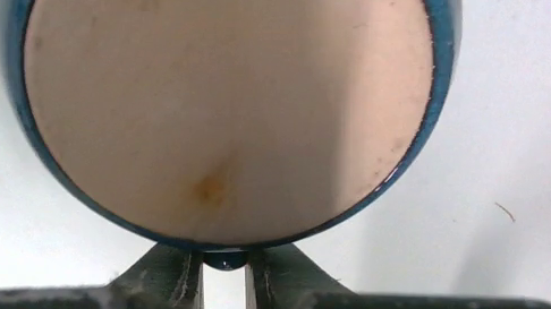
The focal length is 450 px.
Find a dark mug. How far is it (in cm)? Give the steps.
Position in the image: (227, 54)
Edges: (3, 67), (451, 67)
Span in pixels = 451 - 3 = 448 px
Physical span ≈ 7.6 cm
Distance = focal length · physical span / span in pixels = 450 · 7.6 / 448 = 7.6 cm
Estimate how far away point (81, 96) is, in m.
0.074
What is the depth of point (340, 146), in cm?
8.1
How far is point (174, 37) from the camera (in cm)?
6.9
